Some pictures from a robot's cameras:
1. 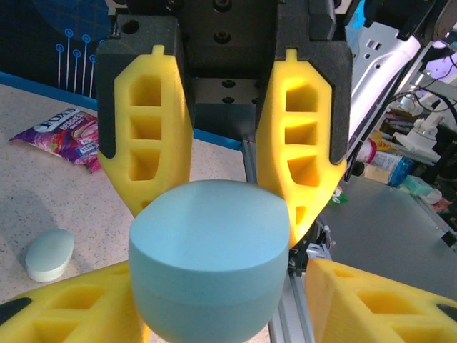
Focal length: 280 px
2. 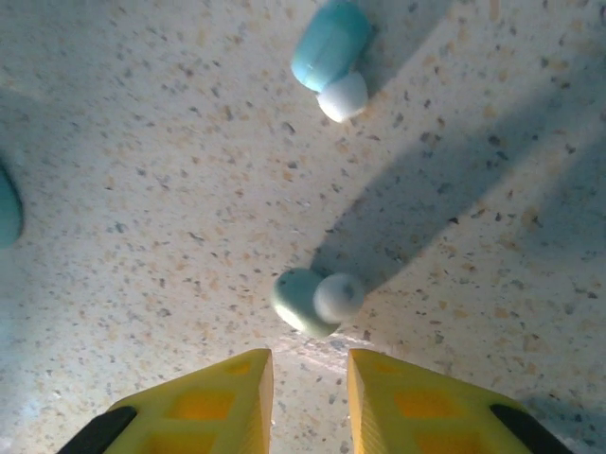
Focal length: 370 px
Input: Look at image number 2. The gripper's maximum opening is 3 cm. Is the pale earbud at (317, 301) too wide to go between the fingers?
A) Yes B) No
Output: B)
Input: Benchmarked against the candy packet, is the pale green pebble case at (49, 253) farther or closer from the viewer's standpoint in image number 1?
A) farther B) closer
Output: B)
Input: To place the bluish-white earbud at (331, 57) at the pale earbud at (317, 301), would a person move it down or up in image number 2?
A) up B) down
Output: B)
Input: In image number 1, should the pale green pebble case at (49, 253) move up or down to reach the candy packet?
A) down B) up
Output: B)
